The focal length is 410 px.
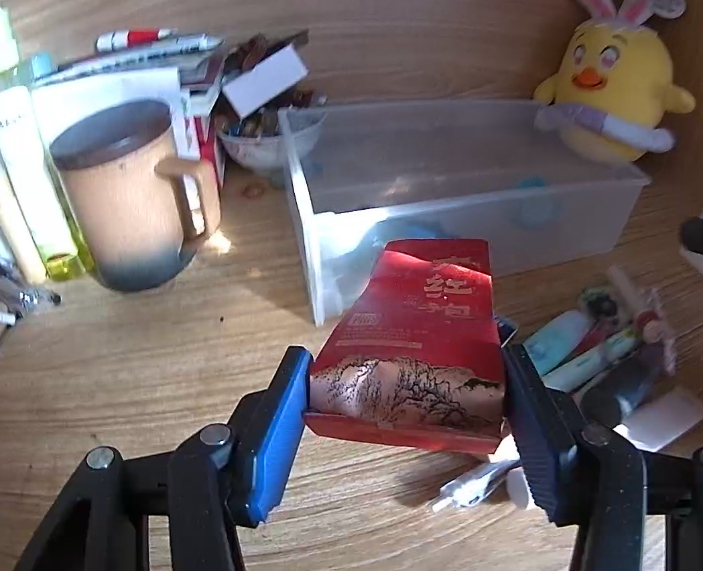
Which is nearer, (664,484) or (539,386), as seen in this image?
(664,484)

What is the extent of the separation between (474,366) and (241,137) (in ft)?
1.017

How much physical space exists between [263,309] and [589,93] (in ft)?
1.279

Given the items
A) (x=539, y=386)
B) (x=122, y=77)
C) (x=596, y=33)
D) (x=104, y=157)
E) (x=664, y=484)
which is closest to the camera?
(x=664, y=484)

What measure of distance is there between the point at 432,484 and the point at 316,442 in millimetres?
61

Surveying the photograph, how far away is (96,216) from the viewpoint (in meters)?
0.223

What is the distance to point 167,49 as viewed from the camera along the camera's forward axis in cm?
26.4

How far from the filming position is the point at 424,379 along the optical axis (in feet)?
0.343

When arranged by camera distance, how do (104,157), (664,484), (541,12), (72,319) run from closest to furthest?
(664,484), (104,157), (72,319), (541,12)

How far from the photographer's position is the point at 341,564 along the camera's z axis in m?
0.154

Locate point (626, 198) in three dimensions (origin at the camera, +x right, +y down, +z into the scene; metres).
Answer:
(0.207, -0.063, 0.256)

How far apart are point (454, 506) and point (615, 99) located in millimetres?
407

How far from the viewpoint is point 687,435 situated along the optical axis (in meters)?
0.174

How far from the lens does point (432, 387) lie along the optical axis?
4.06 inches

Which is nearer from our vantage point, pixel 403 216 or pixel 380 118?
pixel 403 216

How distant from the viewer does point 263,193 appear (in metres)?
0.363

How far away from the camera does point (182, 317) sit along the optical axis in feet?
0.858

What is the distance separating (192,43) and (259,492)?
12.55 inches

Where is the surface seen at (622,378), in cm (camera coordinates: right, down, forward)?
(13.6, 5.1, 17.5)

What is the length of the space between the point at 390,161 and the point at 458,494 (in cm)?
29.1

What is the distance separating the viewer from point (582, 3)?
1.174ft

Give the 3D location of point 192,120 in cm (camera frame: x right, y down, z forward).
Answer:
(-13.5, -13.0, 30.2)

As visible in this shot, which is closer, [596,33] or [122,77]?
[122,77]
